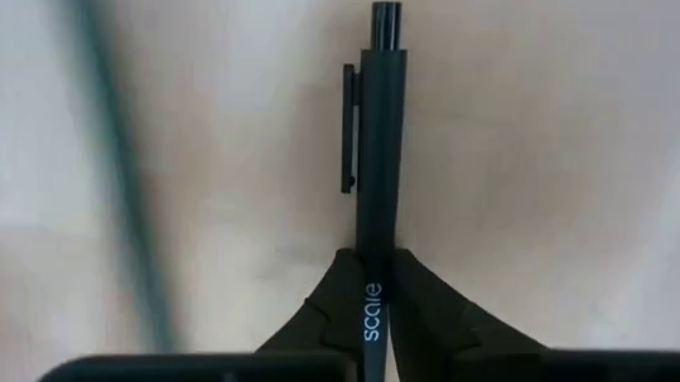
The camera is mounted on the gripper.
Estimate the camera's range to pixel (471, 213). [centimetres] The camera is 12.1 cm from pixel (471, 213).
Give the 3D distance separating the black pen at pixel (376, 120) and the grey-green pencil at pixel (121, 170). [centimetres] Around 7.4 cm.
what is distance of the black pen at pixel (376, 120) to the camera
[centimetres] Roughly 9.5 cm.
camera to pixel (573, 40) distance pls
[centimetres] It's 10.7 cm away.
